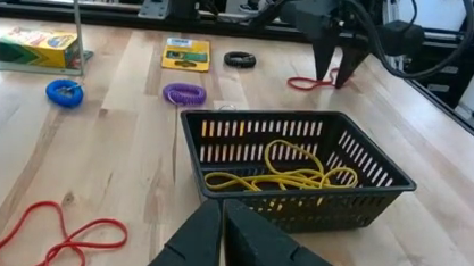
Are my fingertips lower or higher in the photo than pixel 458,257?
In the photo, the fingertips appear higher than pixel 458,257.
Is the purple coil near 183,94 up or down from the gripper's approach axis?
To aim directly at the purple coil near 183,94, the end effector must shift, in its own frame, down.
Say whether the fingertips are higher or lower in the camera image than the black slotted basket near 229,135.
The fingertips are lower in the camera image.
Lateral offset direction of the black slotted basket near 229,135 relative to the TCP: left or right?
In this image, the black slotted basket near 229,135 sits on the gripper's right.
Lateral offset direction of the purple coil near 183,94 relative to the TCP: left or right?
In this image, the purple coil near 183,94 sits on the gripper's left.
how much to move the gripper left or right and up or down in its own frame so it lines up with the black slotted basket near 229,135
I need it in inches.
The in-plane displacement from the gripper axis to the black slotted basket near 229,135 amounts to 1.0 in to the right and 1.9 in down.
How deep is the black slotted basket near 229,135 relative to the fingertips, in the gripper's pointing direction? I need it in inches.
In the pointing direction, the distance still to close between the jaws and the black slotted basket near 229,135 is 8.8 in.
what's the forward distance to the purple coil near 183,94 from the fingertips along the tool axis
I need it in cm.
Along where the gripper points, the separation between its tips and the purple coil near 183,94 is 36.1 cm.
